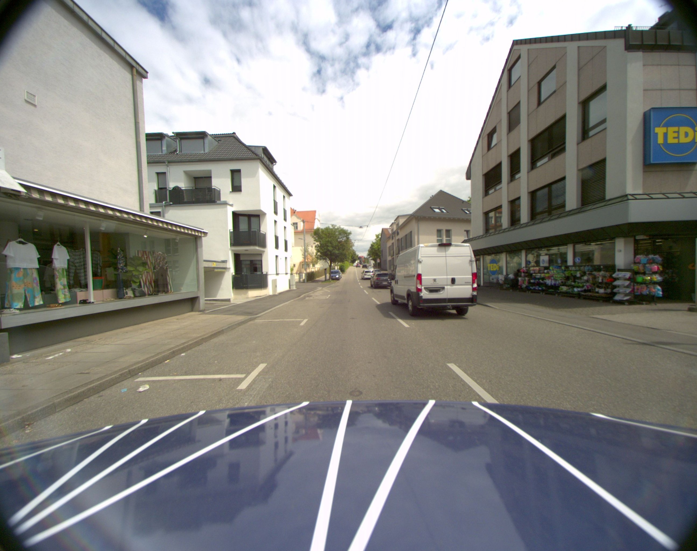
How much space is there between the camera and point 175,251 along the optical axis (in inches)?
380

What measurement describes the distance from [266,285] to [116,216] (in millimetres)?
12431

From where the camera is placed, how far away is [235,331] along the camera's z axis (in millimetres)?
7729

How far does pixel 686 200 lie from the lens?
8.37 meters

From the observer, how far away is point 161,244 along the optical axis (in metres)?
9.59

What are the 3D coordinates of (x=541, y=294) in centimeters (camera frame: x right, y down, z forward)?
(1063, 92, 1359)

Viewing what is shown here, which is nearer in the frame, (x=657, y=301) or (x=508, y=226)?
(x=657, y=301)

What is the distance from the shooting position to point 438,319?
875cm

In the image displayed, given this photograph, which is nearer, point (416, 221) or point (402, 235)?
point (416, 221)

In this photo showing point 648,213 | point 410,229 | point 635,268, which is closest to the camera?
point 648,213

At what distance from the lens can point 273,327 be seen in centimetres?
826

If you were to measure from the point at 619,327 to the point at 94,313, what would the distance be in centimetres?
1389

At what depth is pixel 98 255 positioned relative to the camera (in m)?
7.88

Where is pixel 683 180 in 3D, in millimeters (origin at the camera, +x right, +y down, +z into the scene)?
(12684, -3705, 9295)

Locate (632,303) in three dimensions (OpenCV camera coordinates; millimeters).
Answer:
(10476, 931, 9090)

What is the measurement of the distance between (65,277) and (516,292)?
20.0m

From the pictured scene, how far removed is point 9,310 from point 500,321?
40.8ft

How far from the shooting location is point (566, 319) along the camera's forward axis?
324 inches

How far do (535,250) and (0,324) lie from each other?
19696 millimetres

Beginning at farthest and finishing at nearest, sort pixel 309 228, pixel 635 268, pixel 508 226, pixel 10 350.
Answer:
1. pixel 309 228
2. pixel 508 226
3. pixel 635 268
4. pixel 10 350

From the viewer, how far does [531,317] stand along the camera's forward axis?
8.72 m

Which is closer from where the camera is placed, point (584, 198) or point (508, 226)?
point (584, 198)

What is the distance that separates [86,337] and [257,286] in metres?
11.3
